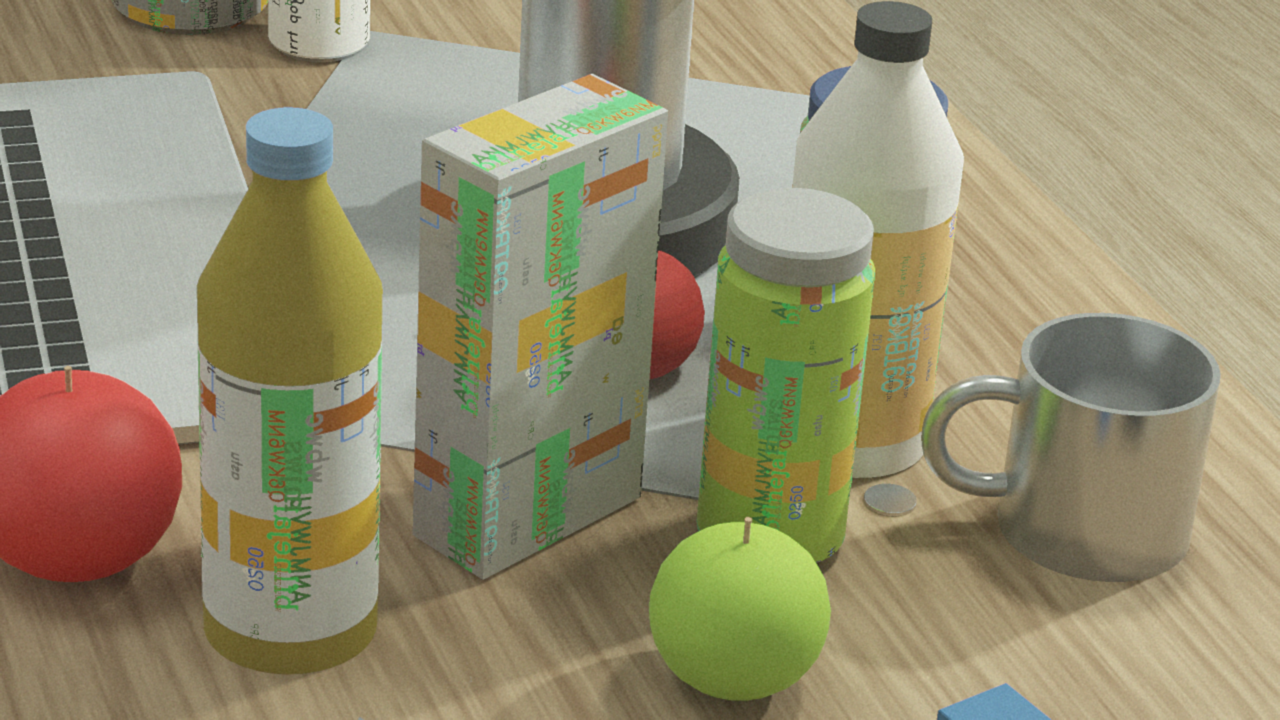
Input: I'd like the distance from the camera to the coin seen at <890, 499>.
Output: 1.24 m.
Input: Is the box seen at <535, 320> nearer to the camera than the surface at <670, 244>, or the other way round?
Output: The box seen at <535, 320>.
Input: Is the jar seen at <787, 366> at less than 0.6 m from the camera?
Output: No.
Input: If I drew a straight line from the surface at <379, 429> to the jar seen at <787, 366>, how long would it be?
Output: 0.16 m.
Input: From where this photo was taken, how far away is the surface at <85, 428>?
Output: 1.12 m.
